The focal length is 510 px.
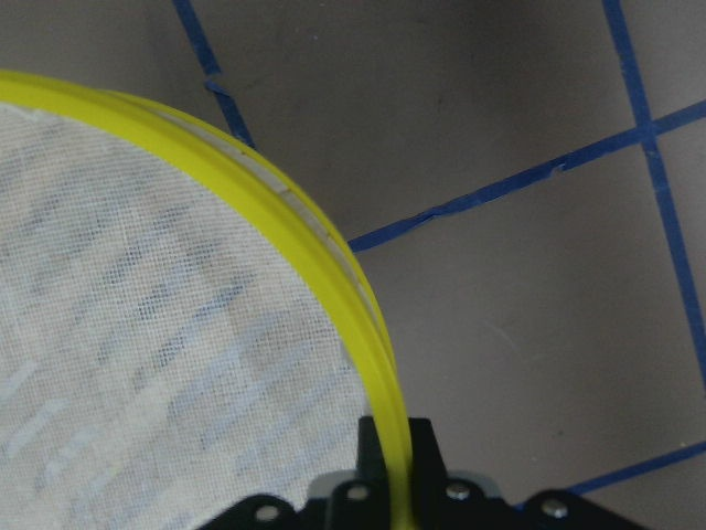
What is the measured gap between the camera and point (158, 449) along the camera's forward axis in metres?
0.171

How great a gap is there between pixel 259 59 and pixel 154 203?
0.199 m

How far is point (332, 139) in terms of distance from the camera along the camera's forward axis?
0.326 meters

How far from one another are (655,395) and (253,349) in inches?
13.05

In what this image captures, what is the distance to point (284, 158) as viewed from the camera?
329mm

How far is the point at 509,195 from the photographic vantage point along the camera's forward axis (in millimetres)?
333

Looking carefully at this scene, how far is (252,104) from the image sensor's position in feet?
1.053

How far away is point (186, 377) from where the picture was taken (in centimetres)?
16.4

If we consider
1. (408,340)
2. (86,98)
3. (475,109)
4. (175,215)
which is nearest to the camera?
(86,98)

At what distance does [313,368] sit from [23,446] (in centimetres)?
10.3

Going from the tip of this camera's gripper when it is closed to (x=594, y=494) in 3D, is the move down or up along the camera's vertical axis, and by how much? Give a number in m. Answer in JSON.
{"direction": "down", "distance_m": 0.117}

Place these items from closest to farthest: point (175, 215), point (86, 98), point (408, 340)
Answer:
point (86, 98) → point (175, 215) → point (408, 340)

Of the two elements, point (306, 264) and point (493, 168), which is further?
point (493, 168)

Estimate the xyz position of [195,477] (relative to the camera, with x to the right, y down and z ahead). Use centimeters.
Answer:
(-5.4, 7.1, 17.2)

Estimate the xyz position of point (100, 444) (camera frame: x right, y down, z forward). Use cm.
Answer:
(-8.5, 6.0, 17.2)

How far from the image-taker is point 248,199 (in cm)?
11.9

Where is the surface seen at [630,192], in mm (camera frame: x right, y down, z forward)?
(178, -47, 331)

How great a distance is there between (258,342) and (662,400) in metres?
0.336

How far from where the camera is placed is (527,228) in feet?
1.110

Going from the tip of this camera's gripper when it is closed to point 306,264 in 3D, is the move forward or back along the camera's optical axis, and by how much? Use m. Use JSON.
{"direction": "back", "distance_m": 0.037}

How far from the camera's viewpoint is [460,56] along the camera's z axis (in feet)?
1.023

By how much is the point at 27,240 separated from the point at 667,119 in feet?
1.139

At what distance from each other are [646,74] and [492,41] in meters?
0.097

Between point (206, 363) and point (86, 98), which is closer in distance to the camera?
point (86, 98)

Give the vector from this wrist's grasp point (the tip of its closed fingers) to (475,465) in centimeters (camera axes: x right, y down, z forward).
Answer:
(7.9, 9.3, 22.6)

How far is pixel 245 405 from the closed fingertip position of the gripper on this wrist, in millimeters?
49

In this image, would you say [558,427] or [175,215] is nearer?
[175,215]
